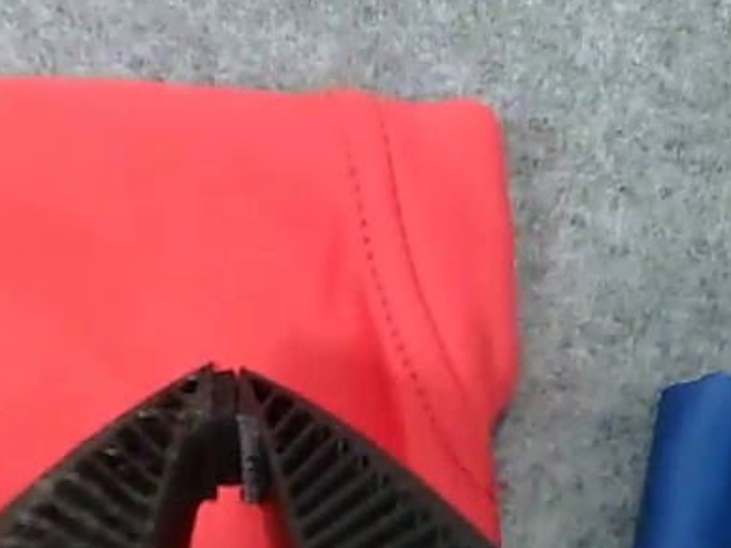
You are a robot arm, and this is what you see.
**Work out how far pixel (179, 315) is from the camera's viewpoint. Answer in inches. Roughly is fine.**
6

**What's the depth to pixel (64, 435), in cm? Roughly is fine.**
14

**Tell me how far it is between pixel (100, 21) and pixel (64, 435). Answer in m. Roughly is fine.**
0.08

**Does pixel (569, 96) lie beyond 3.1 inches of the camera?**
Yep

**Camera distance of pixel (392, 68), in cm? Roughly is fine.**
17

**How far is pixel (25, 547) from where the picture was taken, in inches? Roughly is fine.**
3

